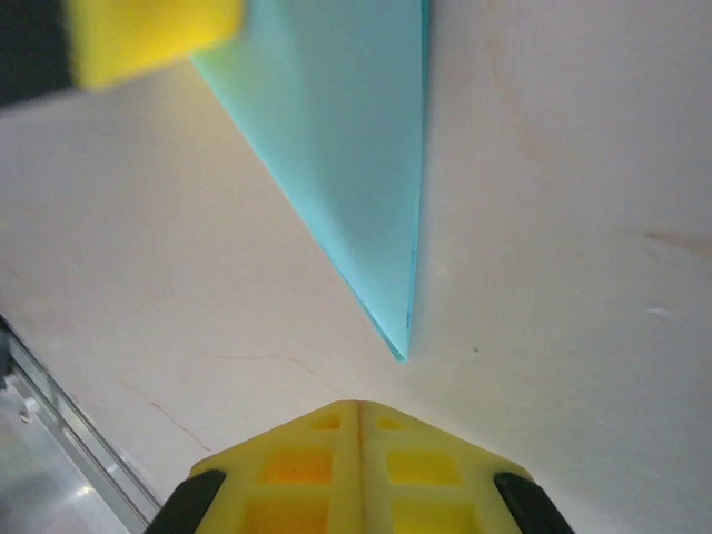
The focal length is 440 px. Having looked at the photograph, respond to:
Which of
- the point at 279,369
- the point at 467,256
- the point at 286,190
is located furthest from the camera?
the point at 279,369

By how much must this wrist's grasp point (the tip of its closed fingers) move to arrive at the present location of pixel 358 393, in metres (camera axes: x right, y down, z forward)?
(0.000, -0.002, 0.017)

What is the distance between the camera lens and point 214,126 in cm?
11.2

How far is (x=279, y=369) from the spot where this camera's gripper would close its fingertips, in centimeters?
4.0

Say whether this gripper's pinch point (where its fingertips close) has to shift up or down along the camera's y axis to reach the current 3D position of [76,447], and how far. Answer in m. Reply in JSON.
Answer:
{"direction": "down", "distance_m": 0.083}

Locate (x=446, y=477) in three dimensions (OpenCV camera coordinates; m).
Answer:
(0.015, 0.034, 0.071)

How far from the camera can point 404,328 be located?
0.097 metres

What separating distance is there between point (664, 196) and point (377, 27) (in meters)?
0.055

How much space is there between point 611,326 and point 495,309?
1.9cm

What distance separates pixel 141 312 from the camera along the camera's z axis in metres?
0.167

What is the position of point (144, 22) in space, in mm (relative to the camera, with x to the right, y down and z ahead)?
(-37, -43, 76)

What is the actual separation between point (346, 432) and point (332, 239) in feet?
0.142

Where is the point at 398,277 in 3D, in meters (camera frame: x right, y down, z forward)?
(0.010, 0.002, 0.094)

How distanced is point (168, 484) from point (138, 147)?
15.6 cm

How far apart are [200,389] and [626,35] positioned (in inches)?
6.13

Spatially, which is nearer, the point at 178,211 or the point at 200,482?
the point at 200,482

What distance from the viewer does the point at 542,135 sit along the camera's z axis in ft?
0.227

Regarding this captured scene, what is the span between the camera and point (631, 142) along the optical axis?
6.3cm

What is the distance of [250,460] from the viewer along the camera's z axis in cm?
6.7

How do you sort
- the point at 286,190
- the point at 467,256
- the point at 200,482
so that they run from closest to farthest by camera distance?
the point at 200,482 < the point at 467,256 < the point at 286,190

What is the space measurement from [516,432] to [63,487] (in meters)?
0.359

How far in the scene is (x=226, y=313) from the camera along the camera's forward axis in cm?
13.4

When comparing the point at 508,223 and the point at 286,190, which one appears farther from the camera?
the point at 286,190

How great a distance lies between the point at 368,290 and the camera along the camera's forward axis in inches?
3.92

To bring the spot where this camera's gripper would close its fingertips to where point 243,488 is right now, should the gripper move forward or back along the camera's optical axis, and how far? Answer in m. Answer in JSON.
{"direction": "back", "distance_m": 0.034}

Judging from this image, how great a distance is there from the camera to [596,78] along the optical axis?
0.063 metres

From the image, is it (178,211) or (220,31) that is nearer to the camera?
(220,31)
